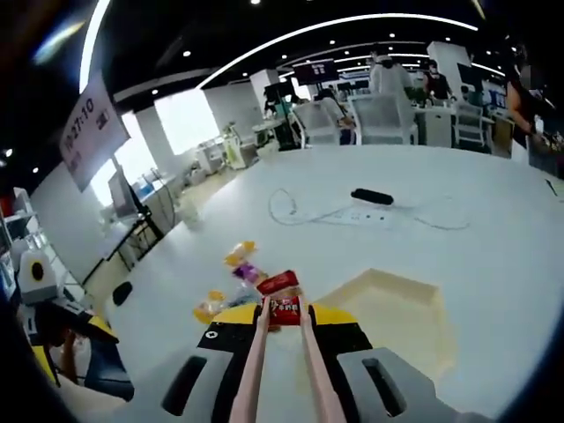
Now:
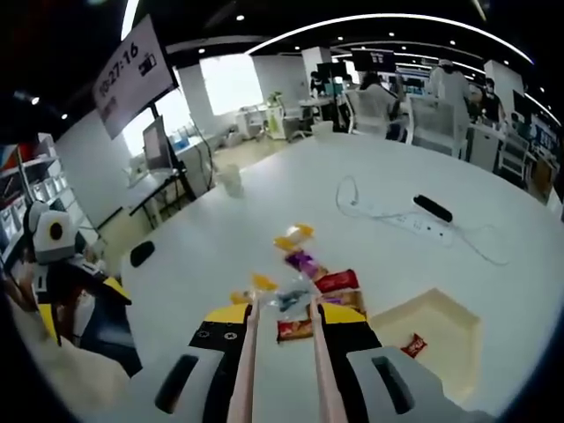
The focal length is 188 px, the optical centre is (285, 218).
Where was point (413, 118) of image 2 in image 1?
[358, 119]
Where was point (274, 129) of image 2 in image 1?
[233, 159]
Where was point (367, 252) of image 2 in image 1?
[305, 252]
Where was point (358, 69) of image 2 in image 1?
[303, 84]
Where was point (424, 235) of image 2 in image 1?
[363, 224]
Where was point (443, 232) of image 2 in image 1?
[384, 215]
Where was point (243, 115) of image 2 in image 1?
[202, 151]
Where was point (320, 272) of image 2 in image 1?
[260, 278]
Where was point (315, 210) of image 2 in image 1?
[259, 226]
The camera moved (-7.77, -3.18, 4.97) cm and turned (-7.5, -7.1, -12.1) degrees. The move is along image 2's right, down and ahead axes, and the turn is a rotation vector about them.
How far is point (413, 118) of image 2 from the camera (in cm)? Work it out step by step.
Match in image 1: (358, 119)
Lens distortion: too large to triangulate
Estimated depth ≈ 109.0 cm
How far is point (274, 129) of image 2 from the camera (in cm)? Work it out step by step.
Match in image 1: (233, 159)
Lens distortion: too large to triangulate
Estimated depth ≈ 369.4 cm
